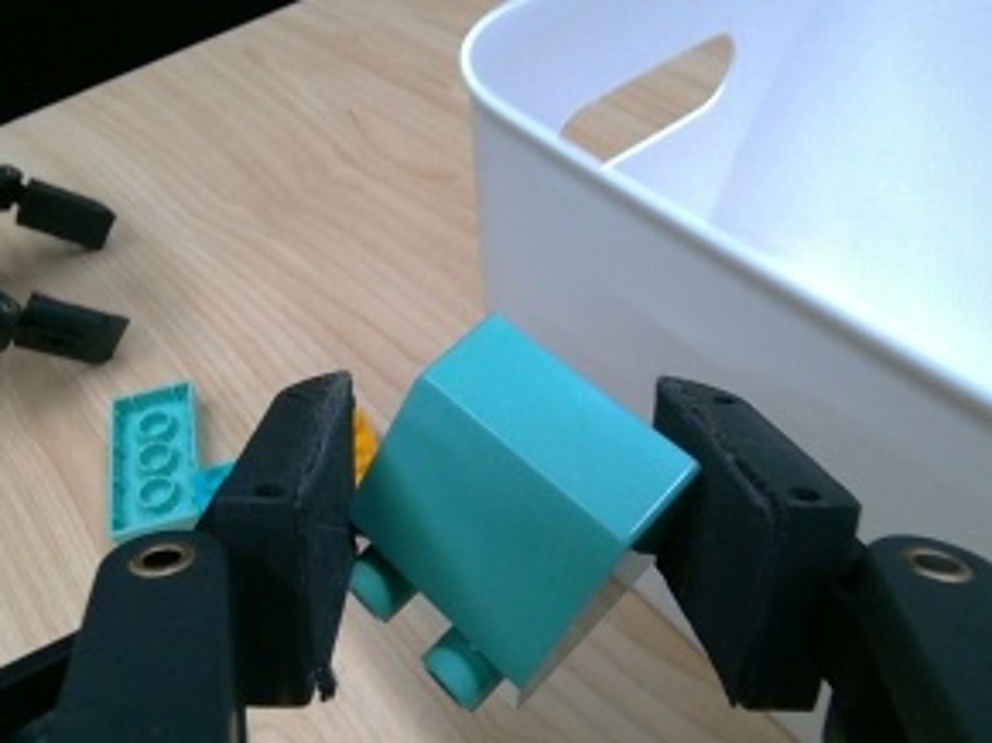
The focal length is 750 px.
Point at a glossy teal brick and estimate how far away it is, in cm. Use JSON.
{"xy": [521, 481], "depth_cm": 8.9}
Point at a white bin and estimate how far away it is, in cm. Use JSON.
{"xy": [870, 248], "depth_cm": 28.5}
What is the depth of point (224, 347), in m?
0.32
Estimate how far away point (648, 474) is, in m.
0.09
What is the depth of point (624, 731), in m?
0.21
